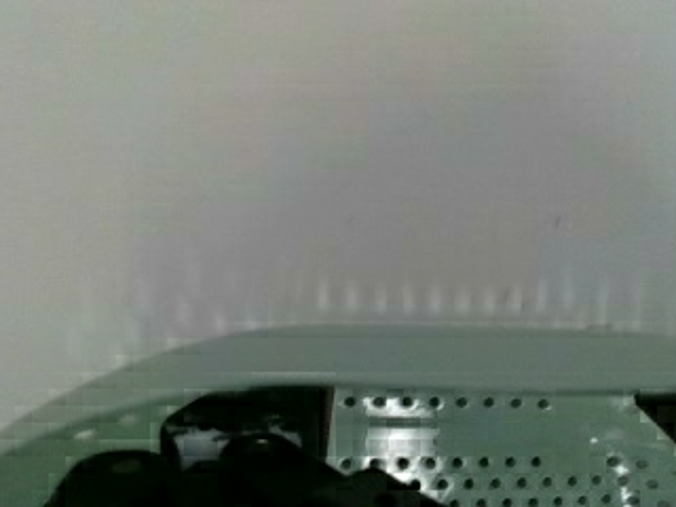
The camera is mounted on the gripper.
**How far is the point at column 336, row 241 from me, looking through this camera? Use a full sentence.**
The point at column 336, row 241 lies at roughly 186 millimetres from the camera.

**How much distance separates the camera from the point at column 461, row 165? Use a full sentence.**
Along the camera's viewing axis, the point at column 461, row 165 is 183 millimetres out.

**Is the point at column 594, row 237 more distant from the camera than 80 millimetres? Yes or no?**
Yes

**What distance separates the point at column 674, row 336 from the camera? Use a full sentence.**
From the lens, the point at column 674, row 336 is about 185 millimetres away.

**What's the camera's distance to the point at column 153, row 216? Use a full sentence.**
The estimated depth of the point at column 153, row 216 from the camera is 189 millimetres.

